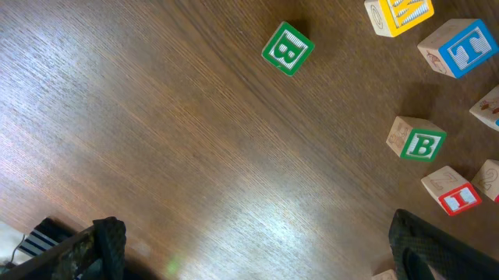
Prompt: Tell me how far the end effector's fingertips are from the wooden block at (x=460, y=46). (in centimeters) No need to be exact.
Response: Estimated at 20 centimeters.

